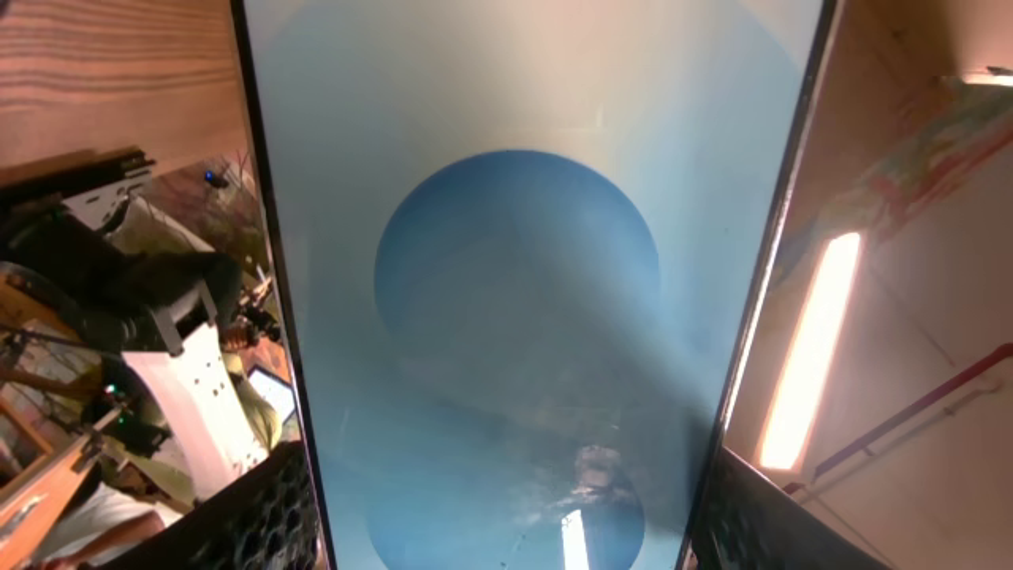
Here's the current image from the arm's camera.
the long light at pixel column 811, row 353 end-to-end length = 101.5 centimeters.
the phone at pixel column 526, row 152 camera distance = 6.7 centimeters.
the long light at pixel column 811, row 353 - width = 15.7 centimeters.
